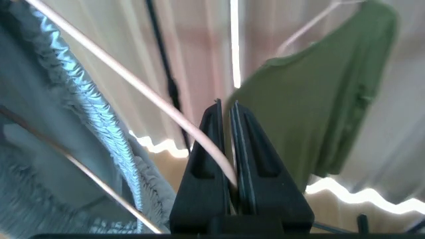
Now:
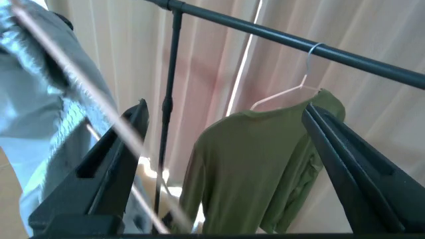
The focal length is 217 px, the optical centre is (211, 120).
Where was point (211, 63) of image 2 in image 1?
[198, 21]
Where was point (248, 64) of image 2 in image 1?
[242, 5]
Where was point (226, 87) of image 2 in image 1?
[224, 43]
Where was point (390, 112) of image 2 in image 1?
out of view
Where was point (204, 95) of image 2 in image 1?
[203, 61]
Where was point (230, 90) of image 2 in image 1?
[231, 44]
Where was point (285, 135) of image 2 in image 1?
[325, 74]
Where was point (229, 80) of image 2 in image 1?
[225, 33]
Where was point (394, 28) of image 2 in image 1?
out of view
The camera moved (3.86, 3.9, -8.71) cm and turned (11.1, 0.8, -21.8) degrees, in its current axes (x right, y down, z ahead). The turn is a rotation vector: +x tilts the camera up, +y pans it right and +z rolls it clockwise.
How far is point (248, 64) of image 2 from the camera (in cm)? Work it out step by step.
Same point in image 1: (242, 5)
Lens distortion: small
Corrected for the turn = (242, 5) rotated by (-11.1, -0.8, 21.8) degrees = (267, 71)
Parallax in x = 267 - 248 = 19 px
Pixels from centre = 267 - 211 = 56 px
Depth = (focal length * move right - pixels from centre * move ahead) / parallax = (217 * 3.86 - 56 * (-8.71)) / 19 = (837.62 - (-487.76)) / 19 = 1325.38 / 19 = 69.8 cm
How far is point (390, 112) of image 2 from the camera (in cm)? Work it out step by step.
Same point in image 1: out of view, so can't triangulate
Estimated depth ~ 58.4 cm
